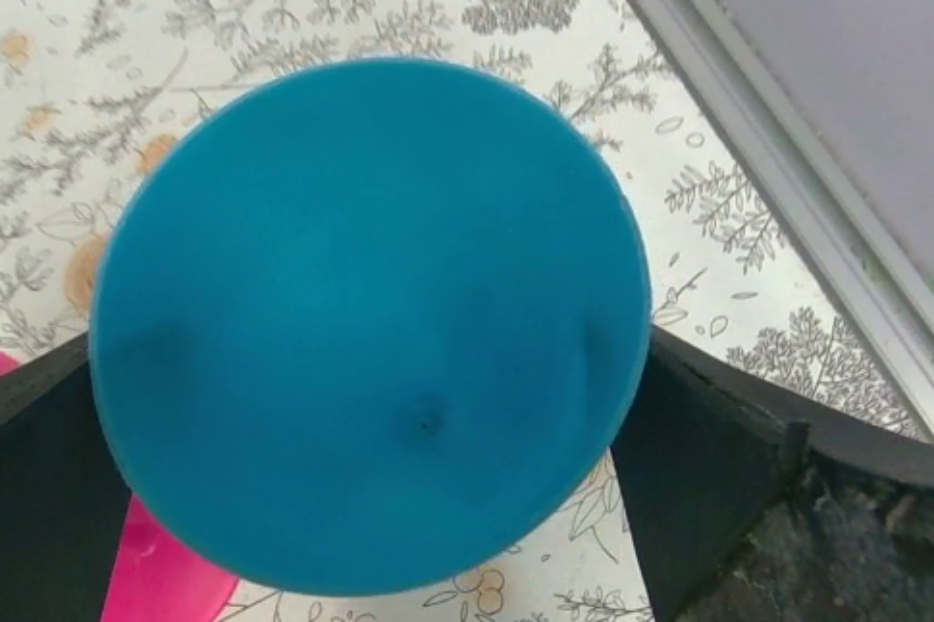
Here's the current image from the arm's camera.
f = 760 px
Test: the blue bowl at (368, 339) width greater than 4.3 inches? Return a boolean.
false
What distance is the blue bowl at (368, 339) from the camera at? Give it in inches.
5
